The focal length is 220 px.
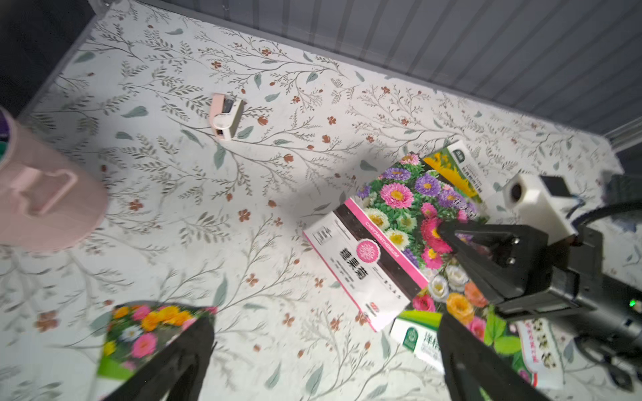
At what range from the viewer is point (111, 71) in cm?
33.3

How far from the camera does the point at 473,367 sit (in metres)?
0.072

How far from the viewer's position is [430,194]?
0.811 ft

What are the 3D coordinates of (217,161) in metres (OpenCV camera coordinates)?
(-0.146, -0.052, 0.320)

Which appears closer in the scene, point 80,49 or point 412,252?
point 412,252

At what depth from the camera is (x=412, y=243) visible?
0.722 feet

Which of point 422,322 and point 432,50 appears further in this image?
point 432,50

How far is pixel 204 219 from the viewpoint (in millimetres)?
288

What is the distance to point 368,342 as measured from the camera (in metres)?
0.278

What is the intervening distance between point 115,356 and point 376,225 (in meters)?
0.284

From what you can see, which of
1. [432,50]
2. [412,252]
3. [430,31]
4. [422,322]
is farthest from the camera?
[432,50]

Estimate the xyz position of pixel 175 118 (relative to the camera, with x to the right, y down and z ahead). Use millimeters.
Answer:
(-213, -112, 329)

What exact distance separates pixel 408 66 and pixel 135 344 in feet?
1.986

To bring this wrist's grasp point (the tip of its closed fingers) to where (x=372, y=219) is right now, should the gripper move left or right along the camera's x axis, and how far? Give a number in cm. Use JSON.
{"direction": "right", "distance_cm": 5.3}

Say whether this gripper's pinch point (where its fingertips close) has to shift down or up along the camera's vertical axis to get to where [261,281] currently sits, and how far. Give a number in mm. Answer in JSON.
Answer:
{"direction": "down", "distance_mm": 43}

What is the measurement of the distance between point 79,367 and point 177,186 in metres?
0.189

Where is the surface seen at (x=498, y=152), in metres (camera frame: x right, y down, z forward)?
(0.362, -0.092, 0.458)

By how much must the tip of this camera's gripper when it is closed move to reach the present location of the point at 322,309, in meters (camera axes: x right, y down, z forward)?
(0.002, 0.077, 0.185)

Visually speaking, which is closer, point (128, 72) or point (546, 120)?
point (128, 72)

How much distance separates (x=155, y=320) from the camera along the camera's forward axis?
23.8 cm

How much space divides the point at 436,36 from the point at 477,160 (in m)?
0.235

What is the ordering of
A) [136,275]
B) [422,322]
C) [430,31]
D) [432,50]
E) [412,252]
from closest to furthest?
[412,252]
[136,275]
[422,322]
[430,31]
[432,50]

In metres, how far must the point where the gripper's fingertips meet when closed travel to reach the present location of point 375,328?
0.119

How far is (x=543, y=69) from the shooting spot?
1.542 ft

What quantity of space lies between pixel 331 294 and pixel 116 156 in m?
0.326

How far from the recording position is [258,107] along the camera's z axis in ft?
1.208

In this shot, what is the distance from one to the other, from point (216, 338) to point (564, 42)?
0.735 meters
